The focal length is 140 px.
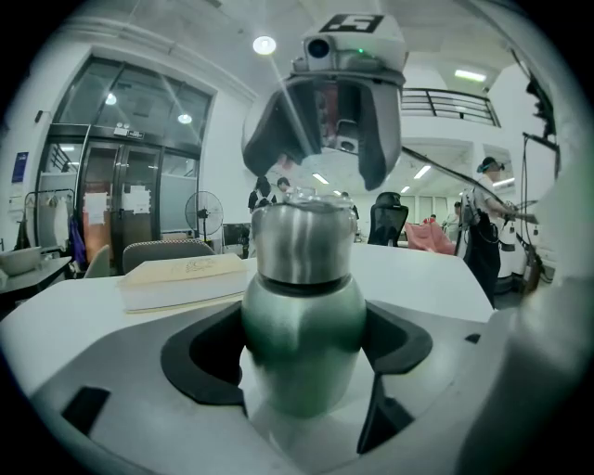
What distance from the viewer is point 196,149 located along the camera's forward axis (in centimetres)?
255.6

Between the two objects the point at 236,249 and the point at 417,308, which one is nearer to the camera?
the point at 417,308

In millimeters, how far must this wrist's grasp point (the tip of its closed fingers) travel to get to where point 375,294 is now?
168

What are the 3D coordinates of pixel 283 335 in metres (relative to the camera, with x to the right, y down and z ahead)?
(-0.008, 0.049, 0.060)

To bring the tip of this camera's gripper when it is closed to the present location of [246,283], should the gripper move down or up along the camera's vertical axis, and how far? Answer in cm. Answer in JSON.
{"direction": "down", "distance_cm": 2.9}

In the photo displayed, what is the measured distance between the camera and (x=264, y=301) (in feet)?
0.220

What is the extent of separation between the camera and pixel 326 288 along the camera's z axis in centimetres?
6.7

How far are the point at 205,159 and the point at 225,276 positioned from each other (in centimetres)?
348.7

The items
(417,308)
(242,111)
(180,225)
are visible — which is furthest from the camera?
(242,111)

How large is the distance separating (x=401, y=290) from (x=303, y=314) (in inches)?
9.89

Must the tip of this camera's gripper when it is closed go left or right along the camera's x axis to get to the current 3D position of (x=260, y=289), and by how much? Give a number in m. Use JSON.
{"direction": "left", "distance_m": 0.029}

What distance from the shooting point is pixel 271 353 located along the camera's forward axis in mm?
62

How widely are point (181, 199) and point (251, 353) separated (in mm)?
3547

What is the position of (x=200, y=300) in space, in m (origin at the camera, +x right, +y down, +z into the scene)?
(-0.152, 0.100, 0.178)

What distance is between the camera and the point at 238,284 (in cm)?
21.5

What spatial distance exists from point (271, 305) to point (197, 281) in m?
0.177

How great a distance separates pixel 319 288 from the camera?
66mm

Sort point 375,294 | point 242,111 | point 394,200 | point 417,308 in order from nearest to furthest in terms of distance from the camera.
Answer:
1. point 417,308
2. point 375,294
3. point 394,200
4. point 242,111

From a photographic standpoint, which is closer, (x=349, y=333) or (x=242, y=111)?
(x=349, y=333)

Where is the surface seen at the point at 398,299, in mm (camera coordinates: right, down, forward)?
(163, 105, 191)

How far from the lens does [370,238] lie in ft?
4.634

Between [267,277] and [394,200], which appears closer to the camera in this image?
[267,277]

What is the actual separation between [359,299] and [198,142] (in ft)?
13.665

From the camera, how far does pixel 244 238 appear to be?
2908 millimetres

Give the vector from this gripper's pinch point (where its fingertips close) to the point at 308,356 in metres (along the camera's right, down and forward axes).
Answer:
(-0.003, 0.010, -0.051)

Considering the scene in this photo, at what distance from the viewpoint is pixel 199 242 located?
0.380m

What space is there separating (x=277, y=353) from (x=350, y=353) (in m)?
0.043
